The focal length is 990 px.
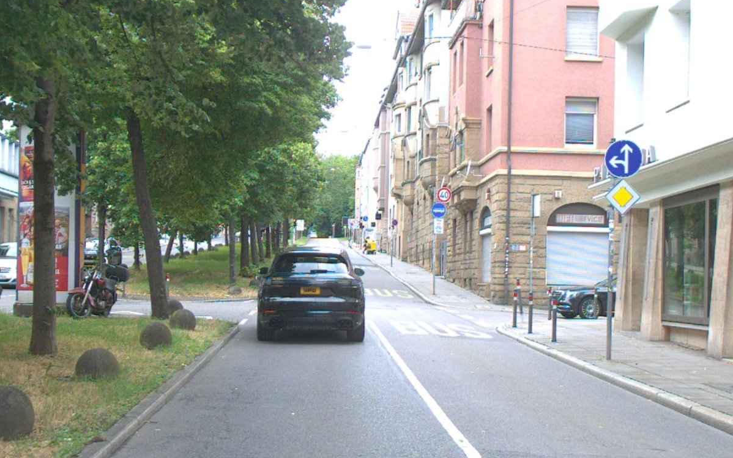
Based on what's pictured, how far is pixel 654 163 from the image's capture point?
1833 centimetres

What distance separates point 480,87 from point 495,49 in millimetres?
3135

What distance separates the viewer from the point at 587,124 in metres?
37.5

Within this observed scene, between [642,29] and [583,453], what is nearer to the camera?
[583,453]

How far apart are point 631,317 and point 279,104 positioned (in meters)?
8.57

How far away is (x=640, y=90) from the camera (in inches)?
841

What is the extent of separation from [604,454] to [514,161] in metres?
29.4

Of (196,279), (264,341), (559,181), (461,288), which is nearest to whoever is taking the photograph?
(264,341)

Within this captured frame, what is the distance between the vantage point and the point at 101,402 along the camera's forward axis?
9.32m

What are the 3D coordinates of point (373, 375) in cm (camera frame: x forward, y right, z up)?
(1329, 10, -188)

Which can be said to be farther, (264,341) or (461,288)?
(461,288)

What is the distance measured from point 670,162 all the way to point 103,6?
1030cm

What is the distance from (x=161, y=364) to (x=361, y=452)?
562cm

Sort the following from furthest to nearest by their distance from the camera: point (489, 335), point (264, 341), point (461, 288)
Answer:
1. point (461, 288)
2. point (489, 335)
3. point (264, 341)

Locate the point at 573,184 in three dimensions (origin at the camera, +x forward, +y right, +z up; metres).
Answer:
(36.94, 7.67, 1.56)

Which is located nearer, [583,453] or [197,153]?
[583,453]

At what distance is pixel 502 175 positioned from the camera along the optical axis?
121ft

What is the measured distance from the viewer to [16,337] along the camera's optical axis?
1440cm

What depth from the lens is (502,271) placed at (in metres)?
36.7

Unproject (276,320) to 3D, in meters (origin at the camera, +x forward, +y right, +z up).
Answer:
(17.03, -1.56, -1.50)

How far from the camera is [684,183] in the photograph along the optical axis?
17982 mm

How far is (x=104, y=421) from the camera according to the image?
8435 millimetres

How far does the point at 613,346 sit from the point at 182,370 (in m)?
8.90
